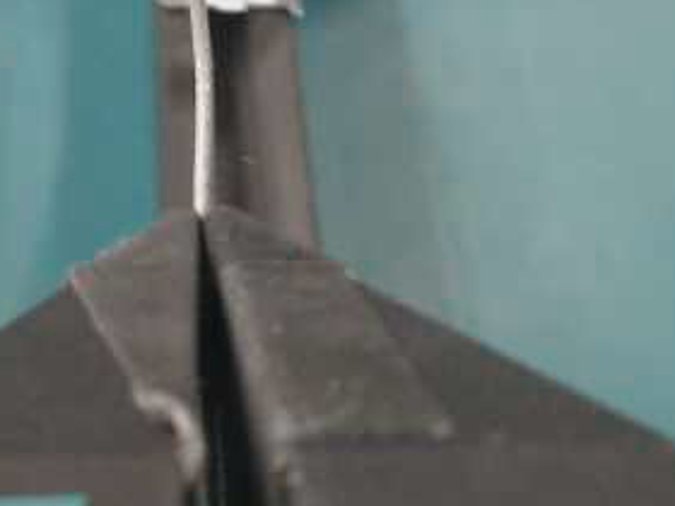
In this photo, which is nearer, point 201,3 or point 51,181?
point 201,3

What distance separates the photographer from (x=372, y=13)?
11.22 inches

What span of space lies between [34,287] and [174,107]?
0.135 feet

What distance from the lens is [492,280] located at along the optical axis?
253mm

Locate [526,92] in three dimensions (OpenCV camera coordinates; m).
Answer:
(0.033, -0.028, 0.279)

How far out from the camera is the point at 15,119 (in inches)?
10.09

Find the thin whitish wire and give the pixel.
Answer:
(201,97)

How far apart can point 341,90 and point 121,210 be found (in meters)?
0.05

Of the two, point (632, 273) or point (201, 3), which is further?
point (632, 273)

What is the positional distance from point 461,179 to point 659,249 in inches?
1.32

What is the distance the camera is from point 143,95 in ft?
0.86

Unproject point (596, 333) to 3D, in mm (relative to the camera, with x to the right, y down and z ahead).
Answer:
(40, 12, 250)

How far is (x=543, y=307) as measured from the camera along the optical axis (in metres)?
0.25

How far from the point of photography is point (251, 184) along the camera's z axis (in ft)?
0.69

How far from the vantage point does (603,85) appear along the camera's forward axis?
0.928 ft

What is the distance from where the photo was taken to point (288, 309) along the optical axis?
11.3cm

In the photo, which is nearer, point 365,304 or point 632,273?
point 365,304

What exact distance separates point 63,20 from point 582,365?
4.17 inches

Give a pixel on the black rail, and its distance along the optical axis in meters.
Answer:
(259,124), 0.215 meters
